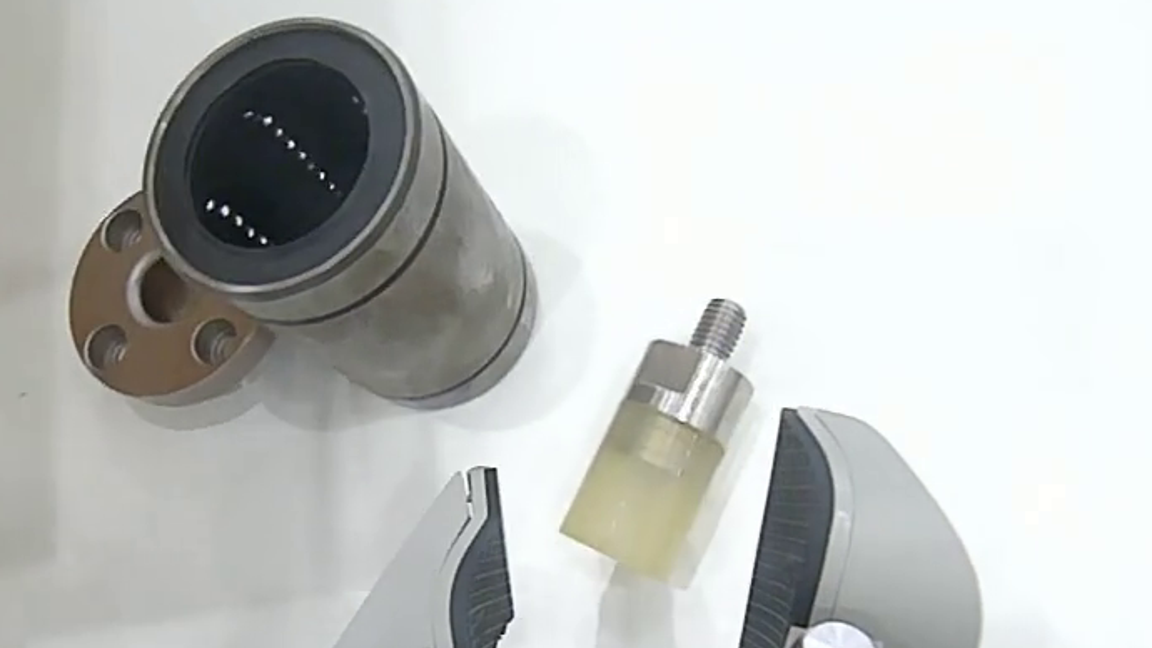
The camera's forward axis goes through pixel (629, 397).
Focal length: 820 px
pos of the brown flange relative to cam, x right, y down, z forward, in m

(-0.117, -0.028, 0.195)

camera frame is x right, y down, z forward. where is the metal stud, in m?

(0.007, 0.001, 0.169)

